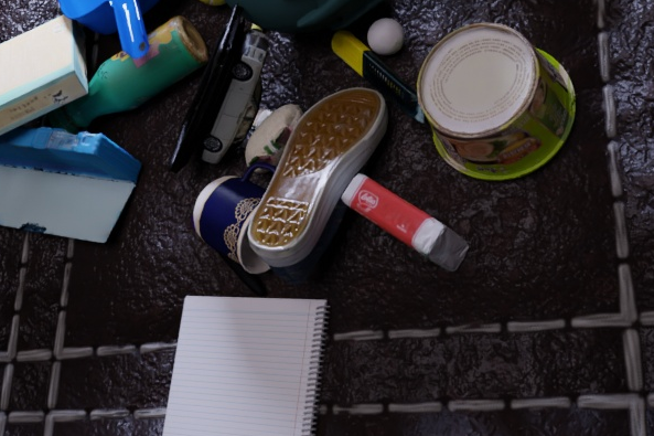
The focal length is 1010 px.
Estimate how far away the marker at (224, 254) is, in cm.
110.5
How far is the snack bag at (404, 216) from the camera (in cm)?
98.5
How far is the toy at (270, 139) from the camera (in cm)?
111.0
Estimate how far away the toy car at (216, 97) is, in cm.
110.7
